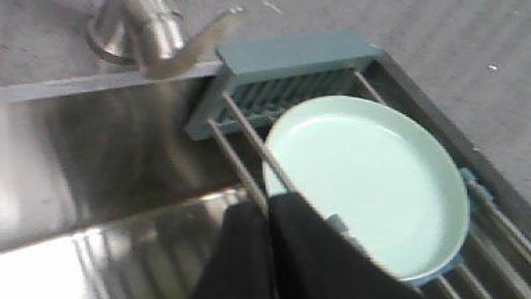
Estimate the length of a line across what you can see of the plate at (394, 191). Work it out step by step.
Actual size ≈ 17.9 cm
Opposite edges: (297, 105), (459, 248)
Size in pixels = √((459 − 297)² + (248 − 105)²) = 216 px
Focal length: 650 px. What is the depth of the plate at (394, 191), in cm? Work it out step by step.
Depth = focal length × actual size / size in pixels = 650 × 17.9 / 216 = 53.9 cm
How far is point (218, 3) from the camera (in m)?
0.617
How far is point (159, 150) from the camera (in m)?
0.585
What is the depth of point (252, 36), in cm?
59.1
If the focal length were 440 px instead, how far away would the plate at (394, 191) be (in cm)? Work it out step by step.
Depth = focal length × actual size / size in pixels = 440 × 17.9 / 216 = 36.5 cm
